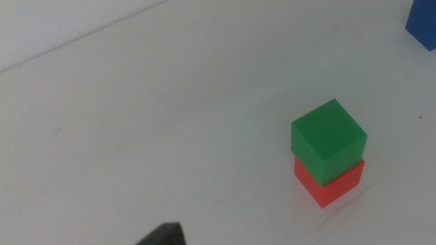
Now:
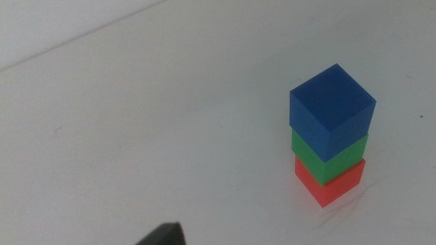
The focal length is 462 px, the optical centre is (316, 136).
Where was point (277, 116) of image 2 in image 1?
[276, 117]
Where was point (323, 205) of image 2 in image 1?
[322, 206]
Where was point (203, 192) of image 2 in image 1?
[203, 193]
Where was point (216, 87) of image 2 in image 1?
[216, 87]
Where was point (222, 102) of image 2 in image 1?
[221, 103]
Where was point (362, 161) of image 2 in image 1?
[362, 162]
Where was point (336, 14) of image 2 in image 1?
[335, 15]
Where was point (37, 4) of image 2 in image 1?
[36, 5]
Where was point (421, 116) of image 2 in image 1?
[420, 117]
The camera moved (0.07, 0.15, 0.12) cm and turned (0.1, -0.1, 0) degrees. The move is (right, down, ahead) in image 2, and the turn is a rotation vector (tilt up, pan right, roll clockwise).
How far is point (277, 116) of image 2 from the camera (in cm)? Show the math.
Same point in image 1: (276, 117)
Lens distortion: small
With the camera's turn undone = (276, 117) rotated by (-0.1, 0.1, 0) degrees = (277, 118)
Shift in y = 118 − 116 = 2 px, too small to triangulate
Depth by eye ≈ 55.9 cm
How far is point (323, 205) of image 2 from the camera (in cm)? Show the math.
Same point in image 1: (322, 206)
Lens distortion: small
With the camera's turn undone = (322, 206) rotated by (-0.1, 0.1, 0) degrees = (323, 207)
Shift in y = 207 − 205 = 2 px, too small to triangulate
Depth by eye ≈ 47.9 cm
